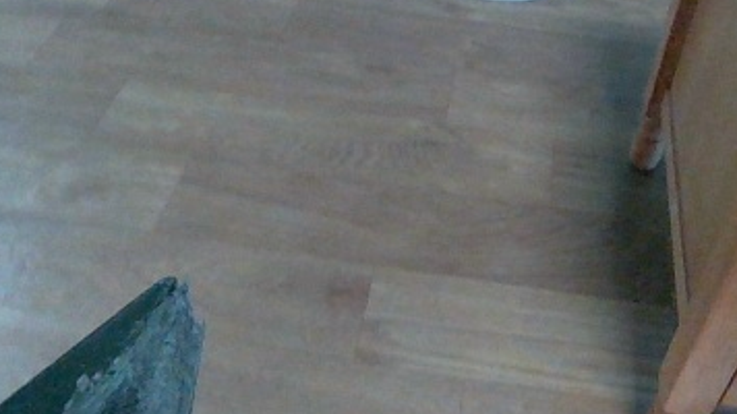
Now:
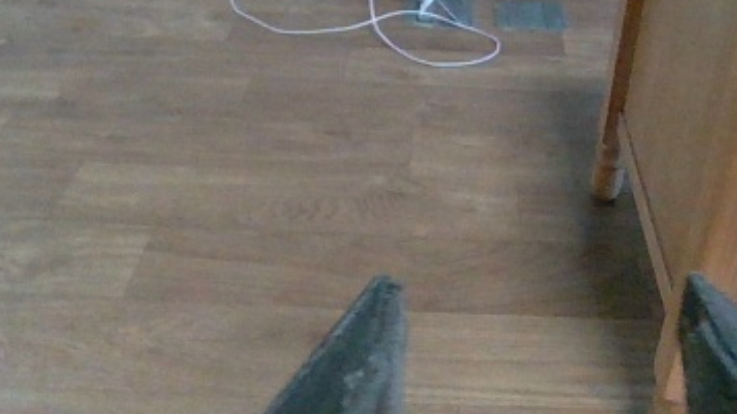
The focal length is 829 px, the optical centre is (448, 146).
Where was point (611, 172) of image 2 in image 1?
[651, 145]
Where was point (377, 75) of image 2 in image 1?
[427, 5]
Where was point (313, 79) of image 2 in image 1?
[361, 5]
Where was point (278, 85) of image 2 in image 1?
[325, 9]
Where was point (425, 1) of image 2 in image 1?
out of view
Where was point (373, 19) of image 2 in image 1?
out of view
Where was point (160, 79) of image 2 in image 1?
out of view
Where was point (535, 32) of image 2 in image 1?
out of view
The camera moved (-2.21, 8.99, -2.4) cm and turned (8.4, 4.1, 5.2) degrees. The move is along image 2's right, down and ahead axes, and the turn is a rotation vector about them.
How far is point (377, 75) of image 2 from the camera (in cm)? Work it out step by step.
Match in image 1: (427, 5)
Lens distortion: small
Corrected for the turn = (427, 5) rotated by (-8.4, -4.1, -5.2) degrees = (361, 133)
Shift in y = 133 - 75 = 58 px
Pixels from centre = 133 - 146 = -13 px
Depth = (focal length * move down - pixels from centre * move ahead) / shift = (829 * 8.99 - (-13) * (-2.4)) / 58 = (7452.71 - 31.2) / 58 = 7421.51 / 58 = 128.0 cm
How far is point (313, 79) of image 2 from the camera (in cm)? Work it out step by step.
Match in image 1: (361, 5)
Lens distortion: small
Corrected for the turn = (361, 5) rotated by (-8.4, -4.1, -5.2) degrees = (295, 138)
Shift in y = 138 - 79 = 59 px
Pixels from centre = 138 - 146 = -8 px
Depth = (focal length * move down - pixels from centre * move ahead) / shift = (829 * 8.99 - (-8) * (-2.4)) / 59 = (7452.71 - 19.2) / 59 = 7433.51 / 59 = 126.0 cm
